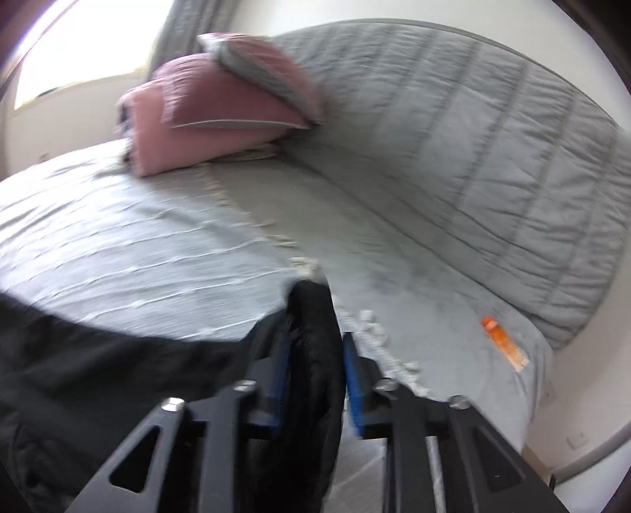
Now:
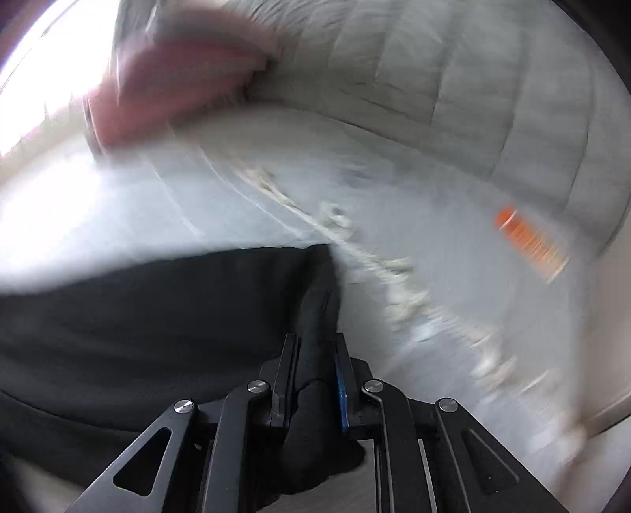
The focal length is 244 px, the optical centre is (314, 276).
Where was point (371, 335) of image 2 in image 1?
hidden
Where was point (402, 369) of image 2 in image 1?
hidden
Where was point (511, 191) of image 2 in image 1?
[499, 296]
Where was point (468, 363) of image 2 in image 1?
hidden
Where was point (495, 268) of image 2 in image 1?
[475, 368]
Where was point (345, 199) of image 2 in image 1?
[375, 304]
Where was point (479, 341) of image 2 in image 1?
hidden
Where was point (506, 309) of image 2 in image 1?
[479, 399]
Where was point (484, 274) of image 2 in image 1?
[467, 373]
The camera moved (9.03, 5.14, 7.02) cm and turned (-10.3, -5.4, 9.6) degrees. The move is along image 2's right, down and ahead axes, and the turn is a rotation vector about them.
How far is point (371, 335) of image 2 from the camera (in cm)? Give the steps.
Same point in image 1: hidden, so can't triangulate
Depth by eye ≈ 16.3 cm
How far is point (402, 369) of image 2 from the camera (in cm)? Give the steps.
Same point in image 1: hidden, so can't triangulate
Depth by eye ≈ 14.5 cm
